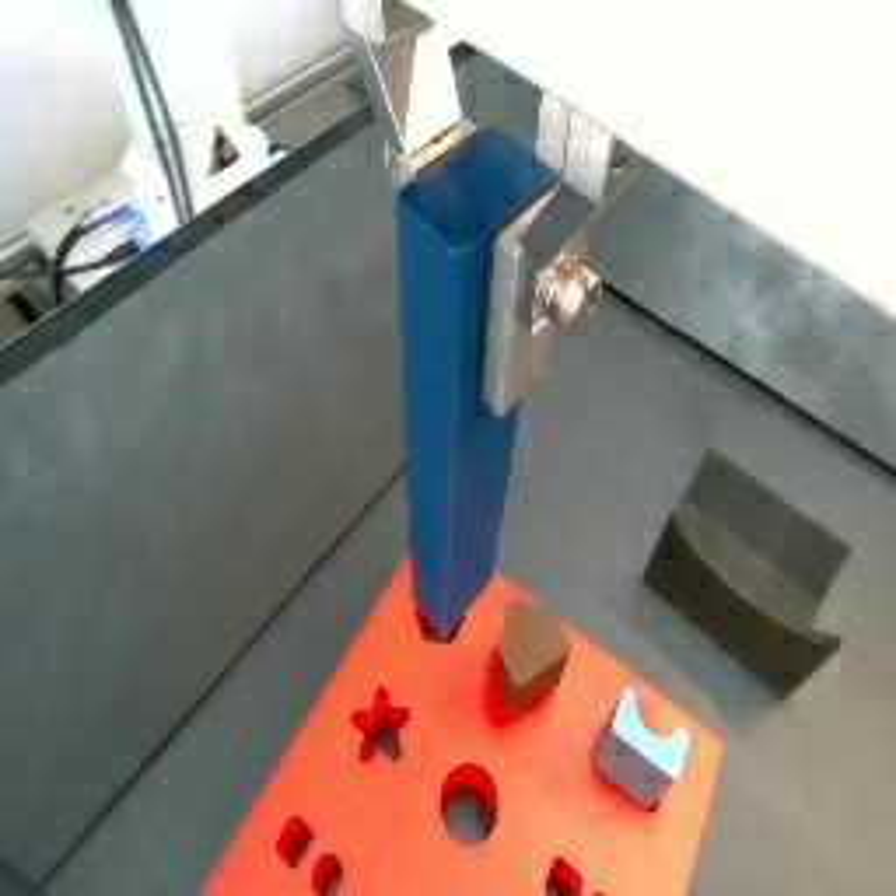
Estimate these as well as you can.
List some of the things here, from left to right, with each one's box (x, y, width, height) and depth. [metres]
red shape sorter board: [203, 560, 518, 336]; 0.334 m
brown wooden block: [497, 602, 73, 112]; 0.324 m
light blue block: [595, 686, 95, 122]; 0.301 m
black curved block: [644, 452, 206, 244]; 0.455 m

